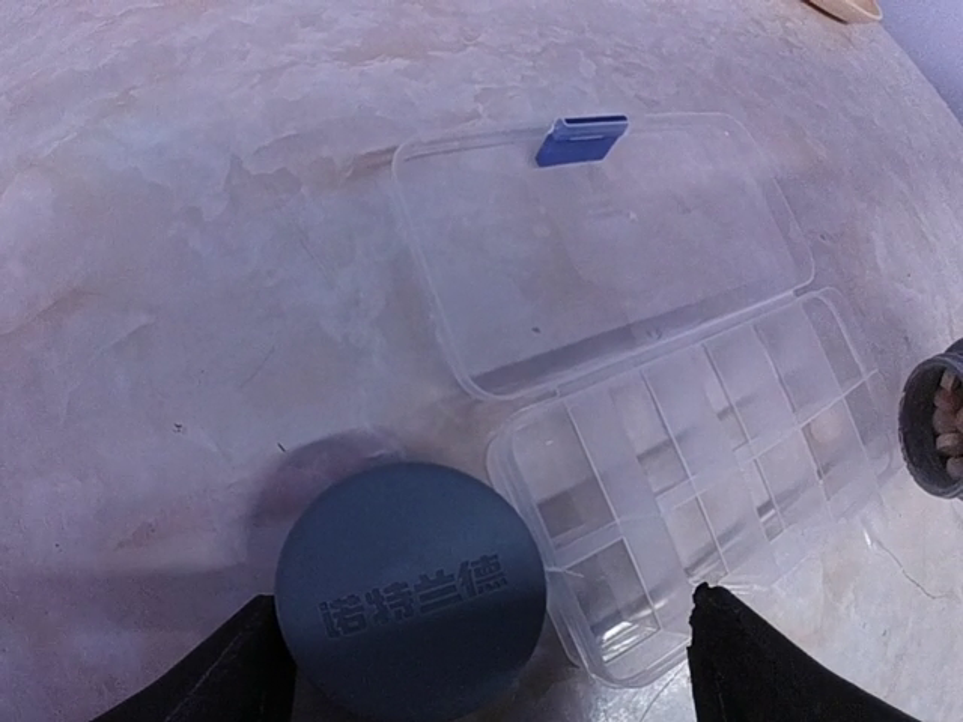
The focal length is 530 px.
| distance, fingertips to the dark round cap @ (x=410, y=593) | 1.9 cm |
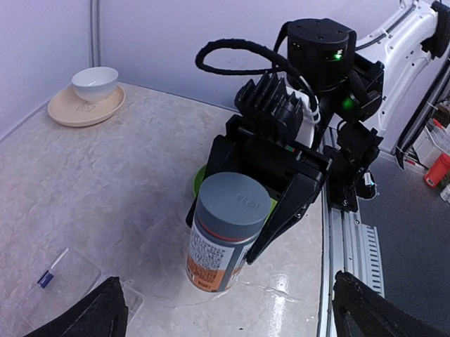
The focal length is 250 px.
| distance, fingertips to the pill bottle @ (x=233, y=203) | 7.3 cm |
